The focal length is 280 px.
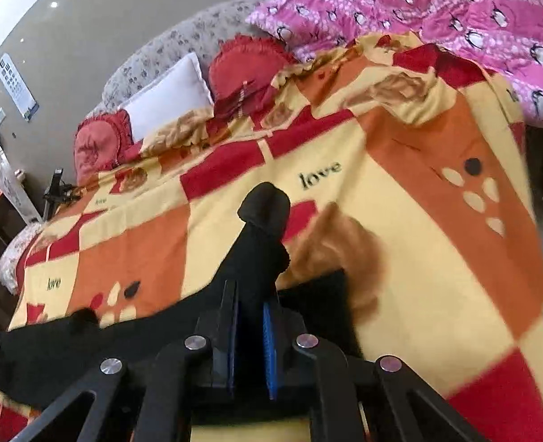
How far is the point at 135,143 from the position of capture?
0.847m

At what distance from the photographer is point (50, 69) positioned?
1.030 meters

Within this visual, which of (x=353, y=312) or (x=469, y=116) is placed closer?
(x=353, y=312)

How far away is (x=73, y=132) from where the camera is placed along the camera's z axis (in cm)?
126.3

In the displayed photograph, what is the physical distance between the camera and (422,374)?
13.7cm

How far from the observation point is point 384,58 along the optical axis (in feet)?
1.881

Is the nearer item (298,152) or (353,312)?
(353,312)

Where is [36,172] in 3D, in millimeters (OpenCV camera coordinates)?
(-1647, -335, 1386)

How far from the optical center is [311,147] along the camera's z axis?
1.179 ft

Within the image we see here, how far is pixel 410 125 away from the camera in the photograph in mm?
372

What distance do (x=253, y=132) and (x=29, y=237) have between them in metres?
1.407

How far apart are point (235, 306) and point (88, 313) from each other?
1.051 ft

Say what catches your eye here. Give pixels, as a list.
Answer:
- pants (63, 348)
- pink quilt (465, 7)

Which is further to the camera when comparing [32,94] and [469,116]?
[32,94]

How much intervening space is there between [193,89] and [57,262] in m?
0.702

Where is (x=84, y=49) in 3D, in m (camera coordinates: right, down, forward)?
(-0.983, -0.926, 1.004)

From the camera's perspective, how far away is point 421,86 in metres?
0.410

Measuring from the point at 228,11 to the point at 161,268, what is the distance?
987mm
